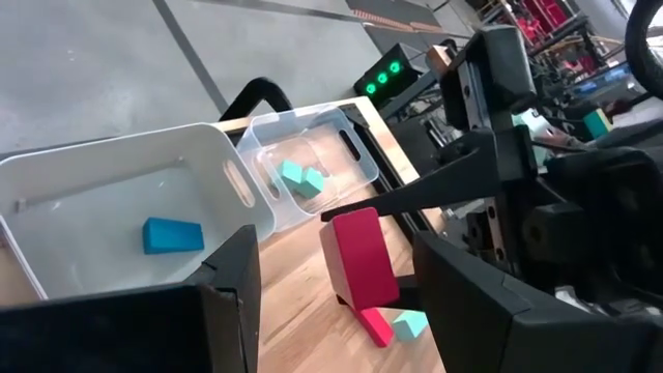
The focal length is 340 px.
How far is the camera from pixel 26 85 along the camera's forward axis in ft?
3.619

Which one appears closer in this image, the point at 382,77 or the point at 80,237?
the point at 80,237

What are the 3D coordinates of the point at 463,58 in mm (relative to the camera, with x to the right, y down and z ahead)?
(69, -69, 177)

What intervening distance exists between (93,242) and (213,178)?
0.130 meters

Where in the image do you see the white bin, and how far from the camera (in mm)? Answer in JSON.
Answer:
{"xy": [224, 170], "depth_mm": 374}

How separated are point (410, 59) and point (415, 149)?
57.4cm

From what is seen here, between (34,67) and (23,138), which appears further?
(34,67)

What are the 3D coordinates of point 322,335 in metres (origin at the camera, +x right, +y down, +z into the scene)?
(-0.014, 0.182, 0.418)

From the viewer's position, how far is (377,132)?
73.6 cm

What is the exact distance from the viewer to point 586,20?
2381 mm

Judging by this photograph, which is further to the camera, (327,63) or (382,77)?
(327,63)

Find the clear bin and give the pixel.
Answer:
(342, 135)

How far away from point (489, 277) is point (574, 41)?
3.256m

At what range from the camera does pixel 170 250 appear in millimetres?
334

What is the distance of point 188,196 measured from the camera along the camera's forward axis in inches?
15.05

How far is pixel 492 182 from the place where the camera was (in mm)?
144

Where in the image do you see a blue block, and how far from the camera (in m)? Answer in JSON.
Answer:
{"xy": [172, 235], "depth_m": 0.336}

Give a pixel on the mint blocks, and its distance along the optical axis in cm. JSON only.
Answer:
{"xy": [299, 178], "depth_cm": 47.9}

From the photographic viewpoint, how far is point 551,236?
142 mm

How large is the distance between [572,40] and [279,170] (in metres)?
3.012

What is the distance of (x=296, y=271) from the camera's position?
43.7 centimetres
